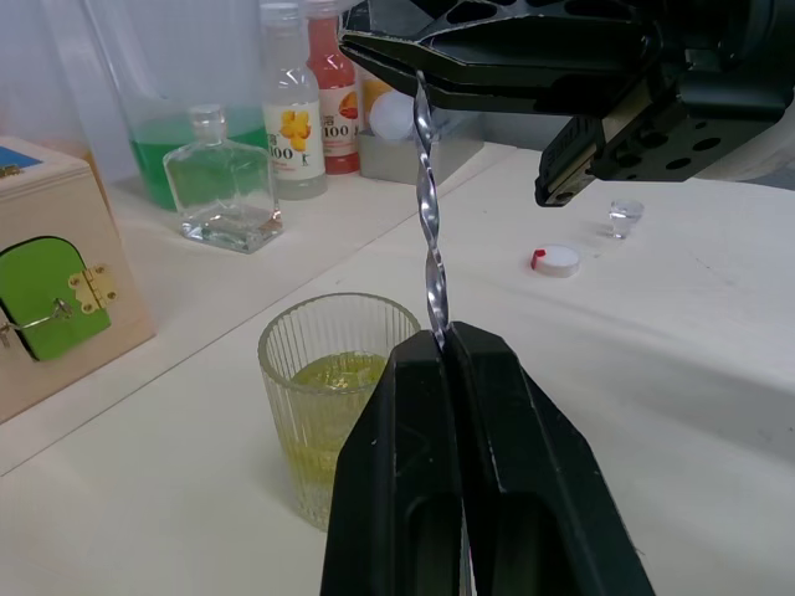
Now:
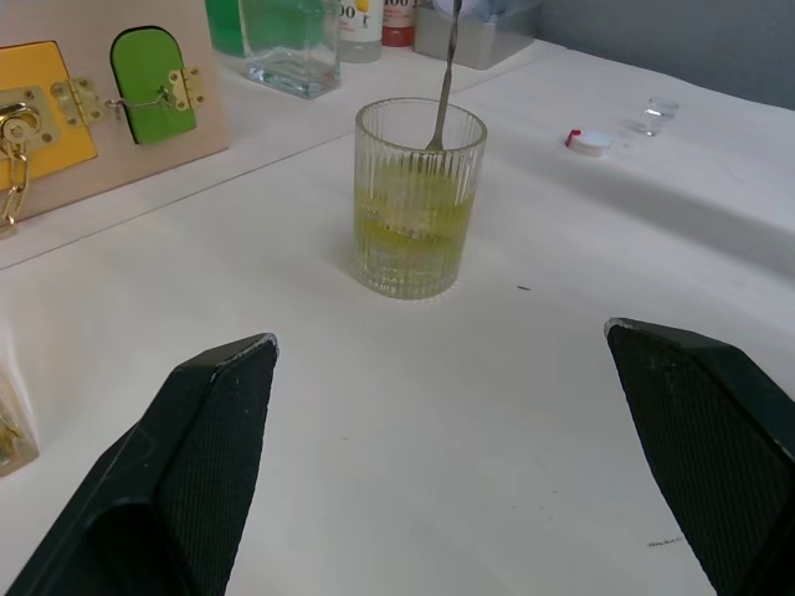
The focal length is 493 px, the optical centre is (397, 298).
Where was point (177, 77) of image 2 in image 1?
[78, 281]
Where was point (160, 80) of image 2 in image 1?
[57, 289]
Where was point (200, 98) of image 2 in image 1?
[112, 295]
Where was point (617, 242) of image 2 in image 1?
[610, 398]
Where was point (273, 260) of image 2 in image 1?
[200, 497]
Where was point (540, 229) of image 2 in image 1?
hidden
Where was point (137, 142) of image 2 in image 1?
[37, 359]
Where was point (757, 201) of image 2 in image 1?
[753, 309]
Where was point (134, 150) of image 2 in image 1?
[33, 370]
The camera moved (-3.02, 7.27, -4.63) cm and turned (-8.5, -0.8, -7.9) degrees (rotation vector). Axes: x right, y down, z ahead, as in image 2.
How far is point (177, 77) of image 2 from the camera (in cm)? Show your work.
Same point in image 1: (78, 281)
Lens distortion: small
With the camera's turn undone = (78, 281) rotated by (8.5, 0.8, 7.9) degrees = (91, 163)
Parallax in x = 91 - 177 = -86 px
Pixels from centre = 91 - 397 = -306 px
Depth = (focal length * move right - pixels from centre * move ahead) / parallax = (493 * (-3.02) - (-306) * (-4.63)) / (-86) = (-1488.86 - 1416.78) / (-86) = -2905.64 / (-86) = 33.8 cm
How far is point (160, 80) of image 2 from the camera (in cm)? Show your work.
Same point in image 1: (57, 289)
Lens distortion: small
With the camera's turn undone = (57, 289) rotated by (8.5, 0.8, 7.9) degrees = (70, 169)
Parallax in x = 70 - 160 = -90 px
Pixels from centre = 70 - 397 = -327 px
Depth = (focal length * move right - pixels from centre * move ahead) / parallax = (493 * (-3.02) - (-327) * (-4.63)) / (-90) = (-1488.86 - 1514.01) / (-90) = -3002.87 / (-90) = 33.4 cm
